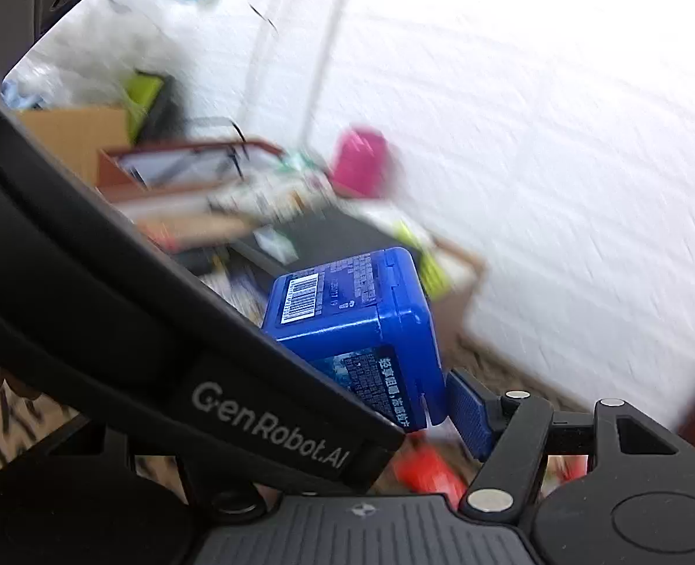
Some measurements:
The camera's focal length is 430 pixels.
point-to-point distance the surface at column 509, row 307–the surface at column 515, row 184 ... 6.0 inches
farther of the surface at column 515, row 184 and the surface at column 445, row 432 ... The surface at column 515, row 184
Euclidean distance the surface at column 682, row 343 to the surface at column 510, row 38 ... 16.3 inches
